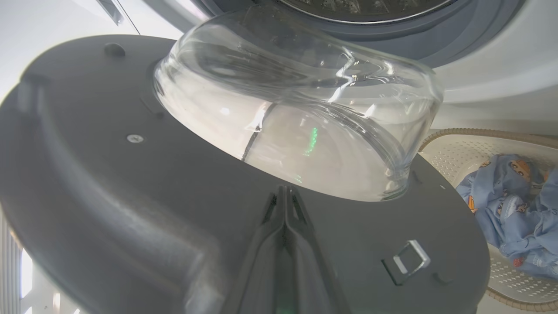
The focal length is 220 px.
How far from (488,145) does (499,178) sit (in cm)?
7.2

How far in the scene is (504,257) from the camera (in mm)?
322

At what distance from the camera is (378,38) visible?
34.4 centimetres

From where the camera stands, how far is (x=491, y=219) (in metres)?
0.323

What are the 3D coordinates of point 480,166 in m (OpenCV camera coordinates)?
(0.377, 0.020, 0.383)

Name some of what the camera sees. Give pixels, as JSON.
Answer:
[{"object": "glass bowl window", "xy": [297, 109]}]

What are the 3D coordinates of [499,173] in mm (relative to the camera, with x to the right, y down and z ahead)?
(381, 29, 349)

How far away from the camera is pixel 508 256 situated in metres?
0.307

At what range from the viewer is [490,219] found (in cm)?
32.4

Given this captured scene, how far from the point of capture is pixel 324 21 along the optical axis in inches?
13.41

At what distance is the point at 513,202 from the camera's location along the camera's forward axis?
1.023 ft

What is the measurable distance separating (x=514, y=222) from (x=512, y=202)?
0.031 m

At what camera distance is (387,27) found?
342 millimetres
